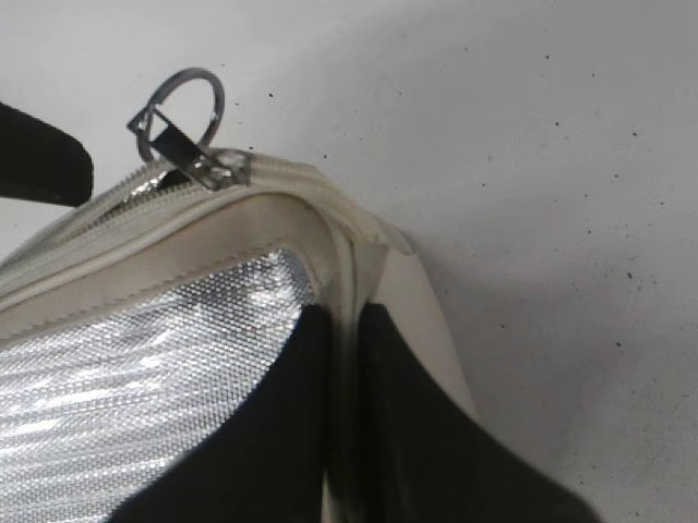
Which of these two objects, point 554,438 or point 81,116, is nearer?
point 554,438

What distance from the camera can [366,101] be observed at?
0.242 metres

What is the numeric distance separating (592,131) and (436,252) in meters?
0.080

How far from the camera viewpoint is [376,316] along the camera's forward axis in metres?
0.112

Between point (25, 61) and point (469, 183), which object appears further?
point (25, 61)

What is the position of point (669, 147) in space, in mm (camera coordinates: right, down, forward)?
(127, -38, 215)

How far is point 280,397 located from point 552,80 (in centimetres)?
19.5

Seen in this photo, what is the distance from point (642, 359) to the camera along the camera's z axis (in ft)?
0.702

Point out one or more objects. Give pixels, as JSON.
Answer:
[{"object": "slider", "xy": [213, 166]}, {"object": "zipper", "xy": [65, 241]}]

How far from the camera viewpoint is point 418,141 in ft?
0.774

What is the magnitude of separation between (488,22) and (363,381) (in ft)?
0.624

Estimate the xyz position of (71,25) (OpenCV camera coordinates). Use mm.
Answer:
(-146, -113, 281)

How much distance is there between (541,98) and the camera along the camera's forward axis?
226 mm

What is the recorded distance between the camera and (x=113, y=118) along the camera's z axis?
27.3 cm

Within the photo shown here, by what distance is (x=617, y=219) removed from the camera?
0.218 metres

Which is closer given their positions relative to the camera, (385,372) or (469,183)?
(385,372)

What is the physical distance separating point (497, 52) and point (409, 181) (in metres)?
0.066

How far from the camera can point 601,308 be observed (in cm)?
21.8
